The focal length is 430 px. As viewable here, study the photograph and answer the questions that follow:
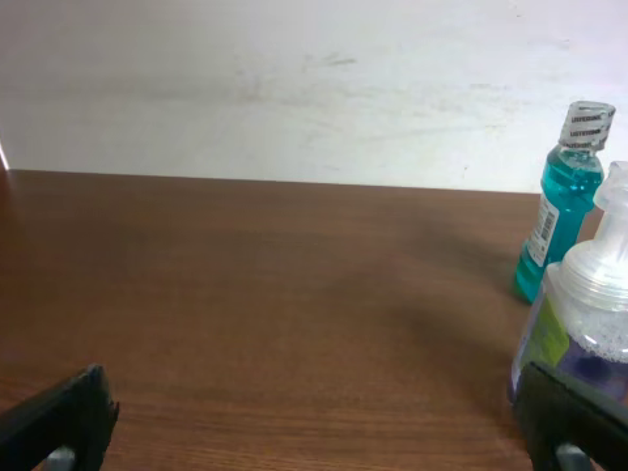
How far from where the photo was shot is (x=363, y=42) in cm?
53.7

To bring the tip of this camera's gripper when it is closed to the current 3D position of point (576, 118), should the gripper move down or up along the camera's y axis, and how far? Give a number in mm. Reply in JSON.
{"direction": "up", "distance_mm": 125}

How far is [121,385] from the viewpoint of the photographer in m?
0.308

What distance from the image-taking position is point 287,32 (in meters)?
0.542

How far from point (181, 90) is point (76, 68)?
152mm

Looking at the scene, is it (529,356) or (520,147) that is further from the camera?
(520,147)

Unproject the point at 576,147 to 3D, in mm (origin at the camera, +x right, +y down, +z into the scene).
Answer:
(210, -71, 335)

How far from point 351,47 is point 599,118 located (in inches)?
12.61

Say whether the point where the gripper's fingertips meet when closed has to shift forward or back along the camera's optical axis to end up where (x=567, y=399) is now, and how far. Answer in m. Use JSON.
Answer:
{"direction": "back", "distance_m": 0.019}

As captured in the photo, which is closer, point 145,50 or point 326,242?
point 326,242

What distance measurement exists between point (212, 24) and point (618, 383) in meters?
0.563

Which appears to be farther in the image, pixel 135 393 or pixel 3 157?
pixel 3 157

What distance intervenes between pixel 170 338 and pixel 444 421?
0.721 ft

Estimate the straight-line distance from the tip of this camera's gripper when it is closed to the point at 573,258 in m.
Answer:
0.207

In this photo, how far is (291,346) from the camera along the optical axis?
34.3 cm

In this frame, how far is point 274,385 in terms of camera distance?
30.8 cm

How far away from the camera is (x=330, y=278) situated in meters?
0.427

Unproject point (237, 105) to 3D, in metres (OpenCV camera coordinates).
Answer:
(-0.107, -0.182, 0.596)

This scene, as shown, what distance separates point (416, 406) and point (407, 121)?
40.1cm

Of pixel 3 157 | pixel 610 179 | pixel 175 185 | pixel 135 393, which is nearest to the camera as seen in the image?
pixel 610 179

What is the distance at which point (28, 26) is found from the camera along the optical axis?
57.7 cm

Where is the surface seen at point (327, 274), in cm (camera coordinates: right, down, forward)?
(1.4, 3.9, 43.4)

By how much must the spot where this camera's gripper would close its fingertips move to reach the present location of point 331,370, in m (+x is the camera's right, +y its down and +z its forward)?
(0.013, 0.068, 0.225)

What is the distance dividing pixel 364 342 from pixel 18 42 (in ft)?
2.043

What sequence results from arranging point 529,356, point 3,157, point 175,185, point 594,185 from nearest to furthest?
point 529,356 < point 594,185 < point 175,185 < point 3,157

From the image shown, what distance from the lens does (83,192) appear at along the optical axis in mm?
606

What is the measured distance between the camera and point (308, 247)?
0.478 m
